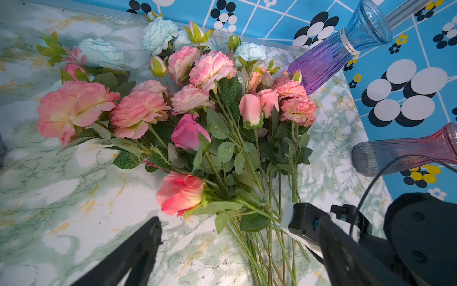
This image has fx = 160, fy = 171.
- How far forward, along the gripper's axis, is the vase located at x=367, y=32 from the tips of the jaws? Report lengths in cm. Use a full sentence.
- Along the tool axis, the vase located at x=367, y=32 sits beyond the tool tip by 29.3 centimetres.
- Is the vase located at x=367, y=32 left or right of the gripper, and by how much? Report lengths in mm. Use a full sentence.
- To line the gripper up with the vase located at x=367, y=32, it needs to move 251 millimetres to the right.
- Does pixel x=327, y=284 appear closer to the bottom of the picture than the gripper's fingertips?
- Yes.
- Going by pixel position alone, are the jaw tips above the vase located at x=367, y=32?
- No.
